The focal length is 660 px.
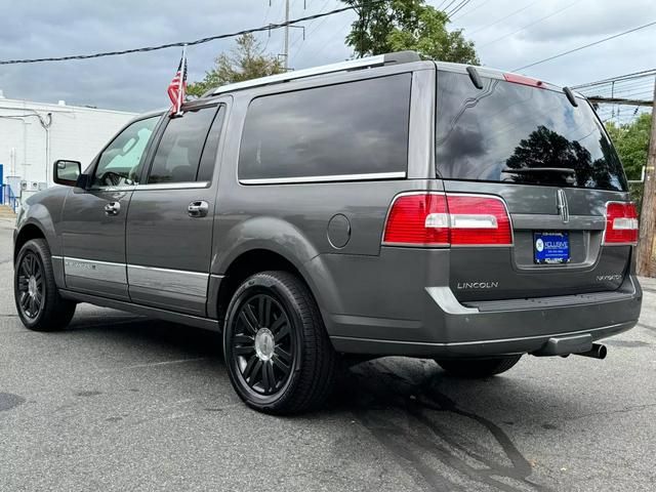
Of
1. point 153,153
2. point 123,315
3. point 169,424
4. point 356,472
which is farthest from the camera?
point 123,315

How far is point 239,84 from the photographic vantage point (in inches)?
181

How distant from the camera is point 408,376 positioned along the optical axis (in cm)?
495

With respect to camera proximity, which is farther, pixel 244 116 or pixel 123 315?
pixel 123 315

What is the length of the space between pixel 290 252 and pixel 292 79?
117cm

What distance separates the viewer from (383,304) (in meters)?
3.29

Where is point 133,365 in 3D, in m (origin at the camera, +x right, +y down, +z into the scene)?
(-1.47, 0.90, 5.02)

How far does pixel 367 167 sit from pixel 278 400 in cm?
142

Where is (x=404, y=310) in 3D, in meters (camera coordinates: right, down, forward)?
(0.37, 0.31, 3.22)

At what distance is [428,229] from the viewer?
10.3 ft

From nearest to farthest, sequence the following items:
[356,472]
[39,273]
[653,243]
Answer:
[356,472] → [39,273] → [653,243]

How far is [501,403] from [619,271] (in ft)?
3.73

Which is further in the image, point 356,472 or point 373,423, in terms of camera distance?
point 373,423

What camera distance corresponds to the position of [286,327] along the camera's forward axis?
3.79m

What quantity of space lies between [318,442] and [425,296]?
1.02 m

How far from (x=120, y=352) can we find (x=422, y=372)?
2460 mm

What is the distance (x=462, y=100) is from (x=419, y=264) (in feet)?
3.01

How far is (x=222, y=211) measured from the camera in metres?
4.20

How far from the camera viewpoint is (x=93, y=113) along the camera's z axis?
42531 mm

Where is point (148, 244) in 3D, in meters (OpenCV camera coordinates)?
(-1.29, -0.01, 4.75)

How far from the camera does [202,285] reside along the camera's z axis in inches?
171

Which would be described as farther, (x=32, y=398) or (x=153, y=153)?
(x=153, y=153)

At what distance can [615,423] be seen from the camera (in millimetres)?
4016
